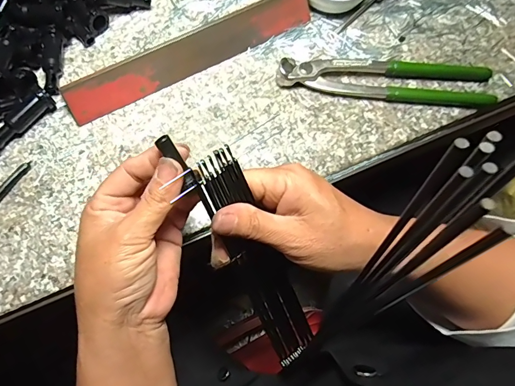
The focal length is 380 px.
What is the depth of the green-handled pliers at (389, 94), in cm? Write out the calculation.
Edges: (276, 81), (495, 95)
Actual size across the view ≈ 20.7 cm
Size in pixels = sqrt((495 - 276)^2 + (95 - 81)^2) = 219 px
Depth = focal length * actual size / size in pixels = 380 * 20.7 / 219 = 35.9 cm
